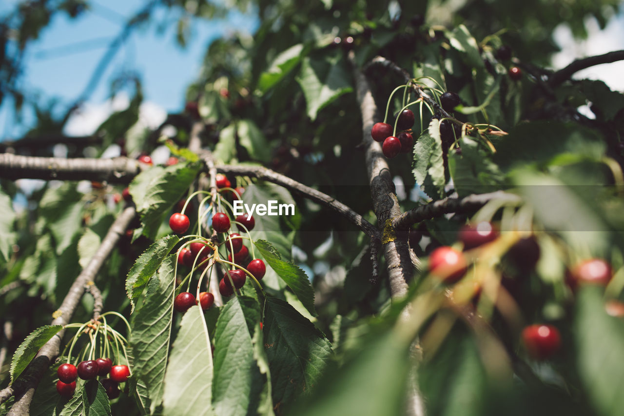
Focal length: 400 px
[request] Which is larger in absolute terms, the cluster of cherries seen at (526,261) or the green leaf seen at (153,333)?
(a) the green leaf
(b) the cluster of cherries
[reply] (a) the green leaf
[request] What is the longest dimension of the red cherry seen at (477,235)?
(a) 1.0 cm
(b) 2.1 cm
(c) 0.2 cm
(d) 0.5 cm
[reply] (b) 2.1 cm
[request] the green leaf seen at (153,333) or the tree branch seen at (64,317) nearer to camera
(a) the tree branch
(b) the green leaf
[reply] (b) the green leaf
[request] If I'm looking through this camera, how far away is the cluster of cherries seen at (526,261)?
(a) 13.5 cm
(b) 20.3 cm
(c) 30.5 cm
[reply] (b) 20.3 cm
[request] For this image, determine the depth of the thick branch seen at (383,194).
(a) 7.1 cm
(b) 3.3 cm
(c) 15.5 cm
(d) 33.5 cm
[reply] (d) 33.5 cm
